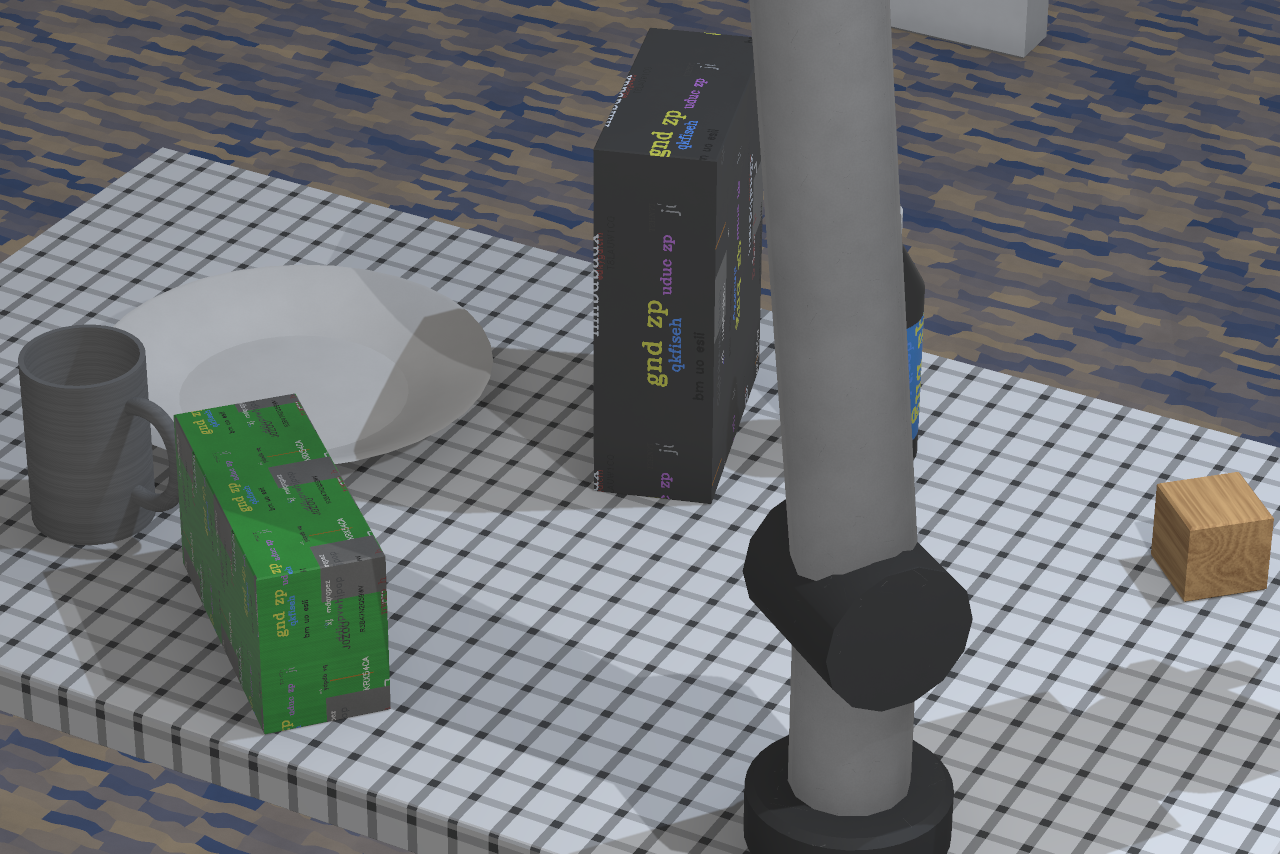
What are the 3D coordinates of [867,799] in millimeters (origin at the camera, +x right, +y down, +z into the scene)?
(108, 176, 1898)

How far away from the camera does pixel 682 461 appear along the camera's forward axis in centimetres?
219.0

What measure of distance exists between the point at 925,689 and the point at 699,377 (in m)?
0.348

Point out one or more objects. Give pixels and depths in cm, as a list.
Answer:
- block [1212,536]: 210.3 cm
- plate [319,348]: 233.6 cm

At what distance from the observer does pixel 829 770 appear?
189.2 centimetres

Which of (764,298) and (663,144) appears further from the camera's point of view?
(764,298)

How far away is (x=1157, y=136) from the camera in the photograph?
4.086 m

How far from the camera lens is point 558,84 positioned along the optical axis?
4.181m

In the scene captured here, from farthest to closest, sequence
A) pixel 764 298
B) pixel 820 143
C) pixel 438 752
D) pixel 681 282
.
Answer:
pixel 764 298 > pixel 681 282 > pixel 438 752 > pixel 820 143

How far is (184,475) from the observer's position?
210.0cm

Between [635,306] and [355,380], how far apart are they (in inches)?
9.05

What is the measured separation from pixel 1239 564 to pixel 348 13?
2.352m

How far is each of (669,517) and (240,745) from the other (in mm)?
303

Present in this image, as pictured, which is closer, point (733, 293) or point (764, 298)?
point (733, 293)

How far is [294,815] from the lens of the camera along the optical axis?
3104 mm

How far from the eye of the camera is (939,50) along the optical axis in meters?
4.253

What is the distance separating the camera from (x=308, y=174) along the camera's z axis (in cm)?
400.7

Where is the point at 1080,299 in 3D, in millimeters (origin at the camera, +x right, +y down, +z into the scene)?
(417, -121, 3799)
